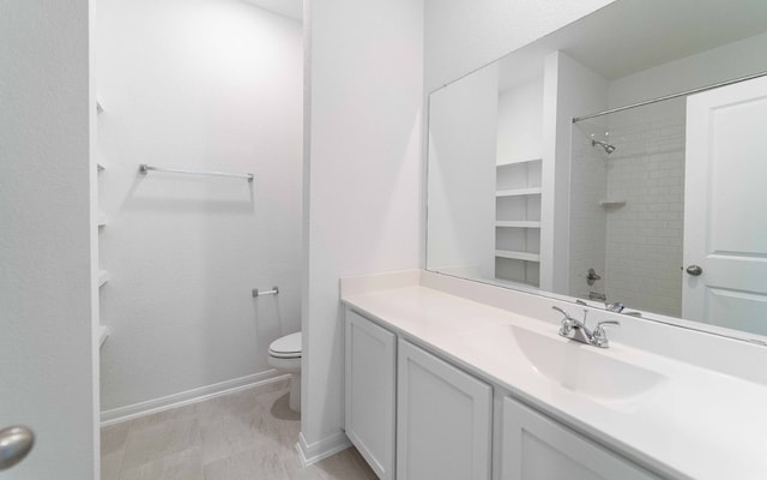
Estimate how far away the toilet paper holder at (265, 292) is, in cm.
223.2
